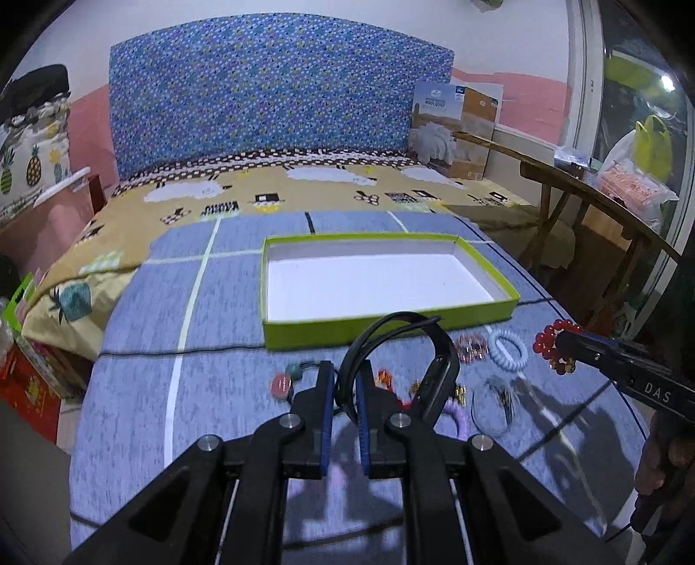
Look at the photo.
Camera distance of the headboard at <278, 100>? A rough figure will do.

105 cm

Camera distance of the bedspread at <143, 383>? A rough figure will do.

17 cm

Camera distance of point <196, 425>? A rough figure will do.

16 cm

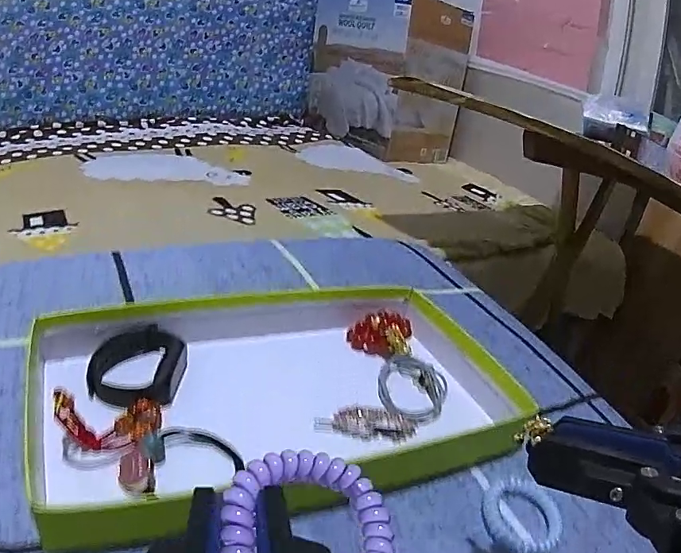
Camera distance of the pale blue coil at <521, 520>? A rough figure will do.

24 cm

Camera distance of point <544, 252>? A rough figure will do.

93 cm

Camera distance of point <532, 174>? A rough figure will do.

137 cm

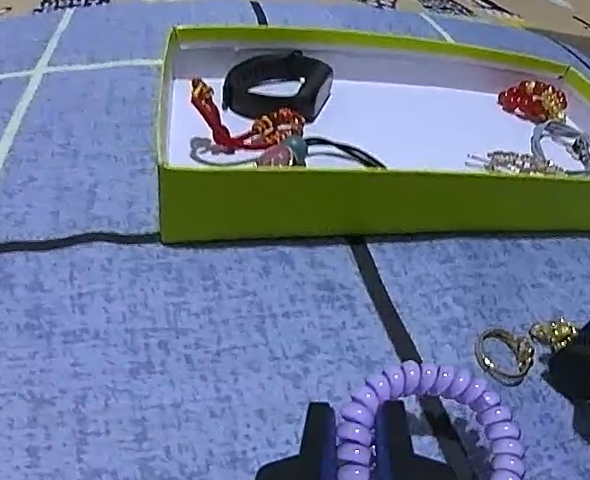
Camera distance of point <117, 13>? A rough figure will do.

38 cm

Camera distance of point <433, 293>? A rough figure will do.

19 cm

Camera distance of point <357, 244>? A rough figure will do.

21 cm

